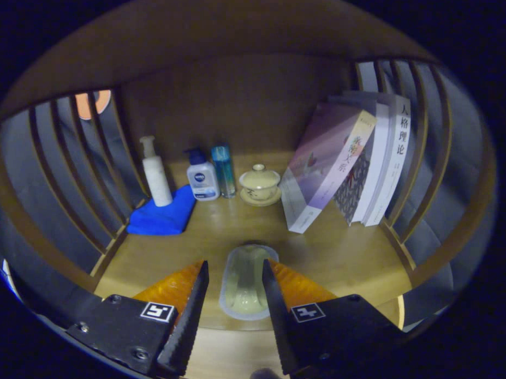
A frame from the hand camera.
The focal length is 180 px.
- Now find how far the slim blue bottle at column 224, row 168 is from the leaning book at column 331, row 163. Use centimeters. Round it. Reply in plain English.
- approx 21 centimeters
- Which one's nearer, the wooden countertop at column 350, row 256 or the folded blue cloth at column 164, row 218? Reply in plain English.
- That's the wooden countertop.
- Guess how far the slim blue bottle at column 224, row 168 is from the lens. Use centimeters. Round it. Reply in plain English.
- Close to 36 centimeters.
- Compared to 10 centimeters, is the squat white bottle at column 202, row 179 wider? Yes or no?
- No
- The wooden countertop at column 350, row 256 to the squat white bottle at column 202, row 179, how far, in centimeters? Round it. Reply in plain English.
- I'd say 33 centimeters.
